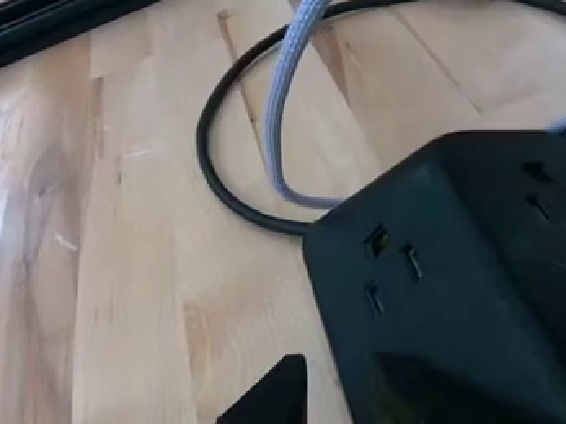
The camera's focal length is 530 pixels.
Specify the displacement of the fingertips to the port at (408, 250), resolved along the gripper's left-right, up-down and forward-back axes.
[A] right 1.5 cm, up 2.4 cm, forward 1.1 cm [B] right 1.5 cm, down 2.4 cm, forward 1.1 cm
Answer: [A] right 1.5 cm, up 2.4 cm, forward 1.1 cm
